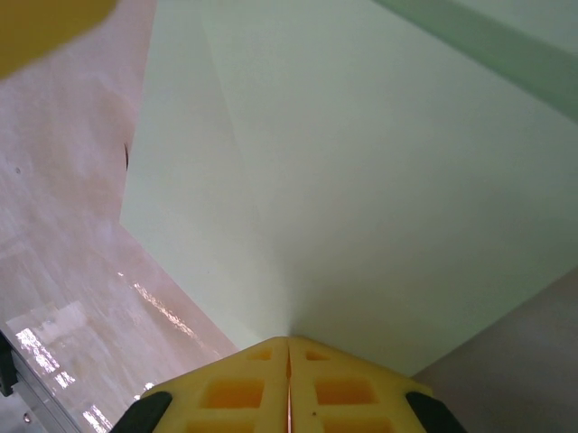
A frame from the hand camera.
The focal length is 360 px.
Between the spot at x=113, y=179 and the spot at x=35, y=195, the one that comes first in depth is the spot at x=113, y=179.
Along the camera's viewing axis, the spot at x=518, y=389 is 6.3 cm out.
The spot at x=410, y=139 appears at a camera distance of 6.0 cm.
The depth at the spot at x=450, y=308 is 6.5 cm.
The distance from the spot at x=410, y=139 to the spot at x=35, y=195 is 16.5 cm.
As the crow flies, the spot at x=518, y=389 to the spot at x=386, y=126 is 5.2 cm.
